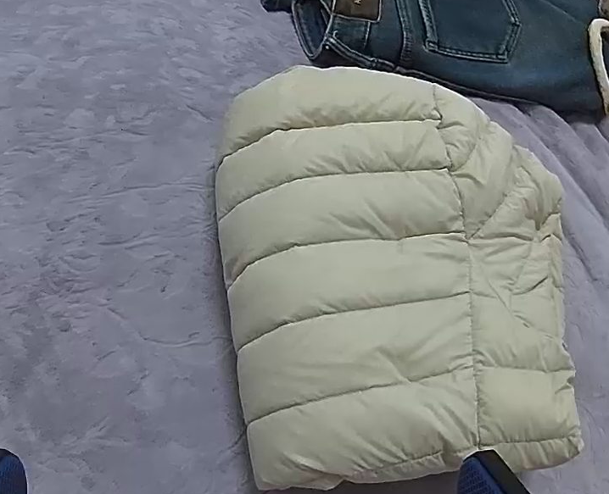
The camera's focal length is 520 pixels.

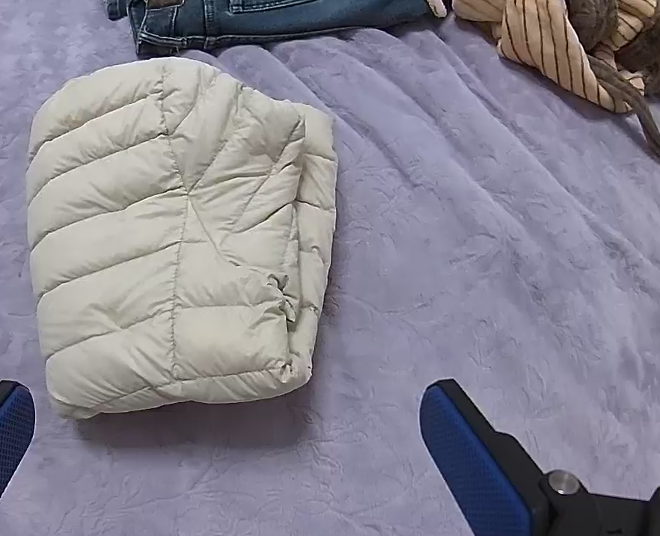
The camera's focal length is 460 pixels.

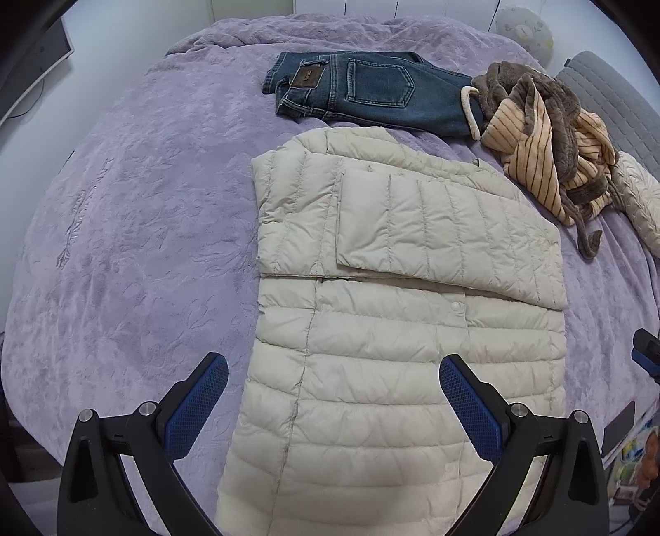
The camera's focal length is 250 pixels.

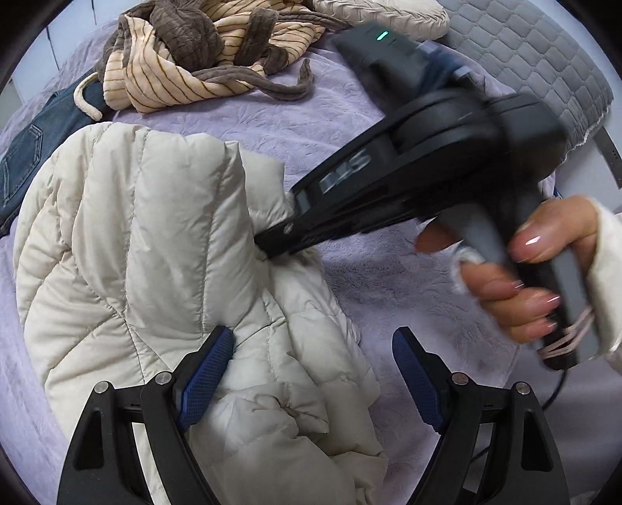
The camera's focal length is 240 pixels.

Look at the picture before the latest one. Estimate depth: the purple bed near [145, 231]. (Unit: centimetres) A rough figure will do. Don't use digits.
Twenty-eight centimetres

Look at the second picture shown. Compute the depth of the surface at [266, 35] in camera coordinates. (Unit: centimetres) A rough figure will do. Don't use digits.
Forty-eight centimetres

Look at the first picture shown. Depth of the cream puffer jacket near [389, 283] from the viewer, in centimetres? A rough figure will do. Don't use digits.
Thirty centimetres

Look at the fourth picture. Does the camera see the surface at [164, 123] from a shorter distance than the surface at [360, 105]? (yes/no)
Yes

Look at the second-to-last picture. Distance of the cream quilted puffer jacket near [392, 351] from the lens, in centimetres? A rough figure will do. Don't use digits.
Twenty-two centimetres

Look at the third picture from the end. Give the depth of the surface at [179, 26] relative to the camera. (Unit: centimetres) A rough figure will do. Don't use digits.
Forty-six centimetres

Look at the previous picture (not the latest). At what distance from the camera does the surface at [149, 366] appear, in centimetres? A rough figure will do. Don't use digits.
Twenty-two centimetres

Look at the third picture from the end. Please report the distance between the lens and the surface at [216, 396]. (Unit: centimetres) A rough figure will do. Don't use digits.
Twenty-seven centimetres

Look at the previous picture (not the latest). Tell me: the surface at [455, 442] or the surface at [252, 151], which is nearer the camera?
The surface at [455, 442]

